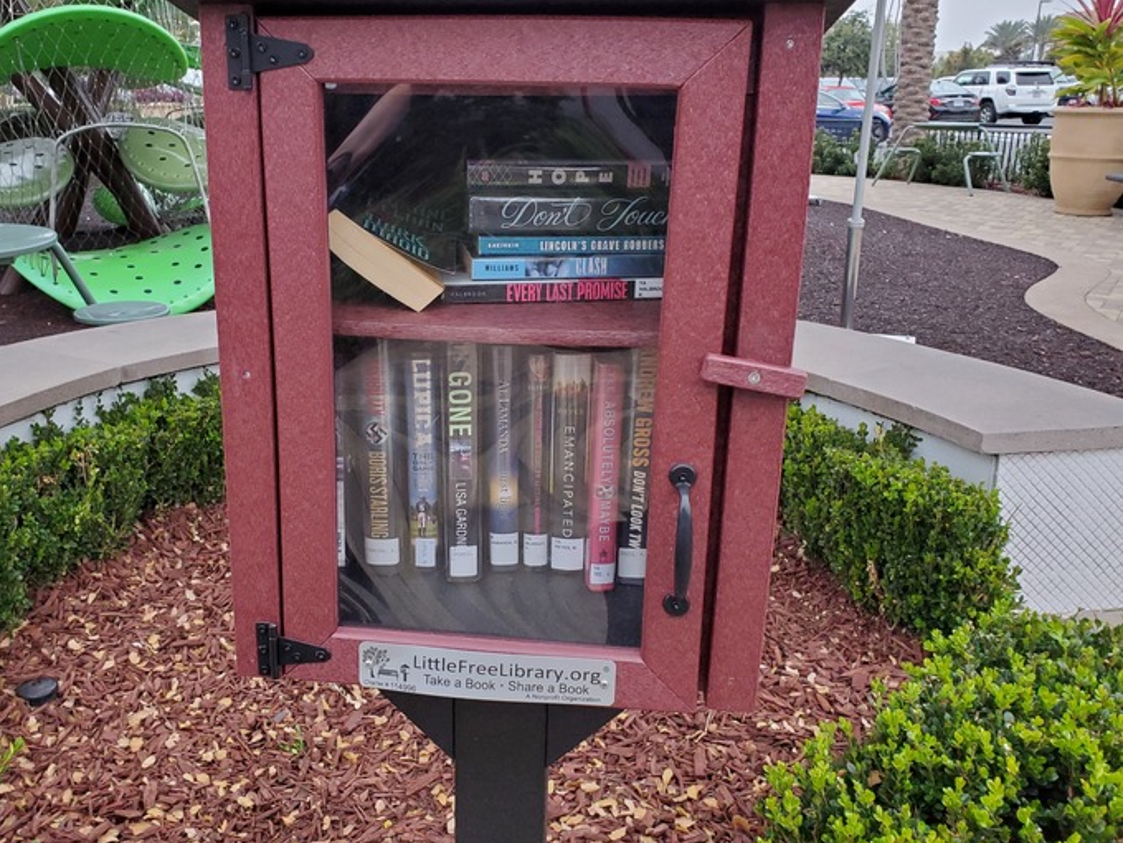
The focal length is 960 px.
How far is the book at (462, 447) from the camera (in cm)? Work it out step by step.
Edge pixels: (460, 343), (464, 581)
Actual span ~ 32.5 cm
Apparent span = sqrt((464 - 460)**2 + (581 - 343)**2) = 238 px
Depth = focal length * actual span / apparent span = 960 * 32.5 / 238 = 131.1 cm
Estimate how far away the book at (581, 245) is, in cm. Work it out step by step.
Edge pixels: (476, 245), (664, 245)
Actual span ~ 24.3 cm
Apparent span = 664 - 476 = 188 px
Depth = focal length * actual span / apparent span = 960 * 24.3 / 188 = 124.1 cm
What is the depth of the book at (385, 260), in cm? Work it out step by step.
Edge pixels: (328, 225), (439, 297)
Actual span ~ 16.9 cm
Apparent span = sqrt((439 - 328)**2 + (297 - 225)**2) = 132 px
Depth = focal length * actual span / apparent span = 960 * 16.9 / 132 = 122.9 cm
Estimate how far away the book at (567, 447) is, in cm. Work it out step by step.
Edge pixels: (571, 351), (569, 571)
Actual span ~ 29.7 cm
Apparent span = sqrt((571 - 569)**2 + (571 - 351)**2) = 220 px
Depth = focal length * actual span / apparent span = 960 * 29.7 / 220 = 129.6 cm
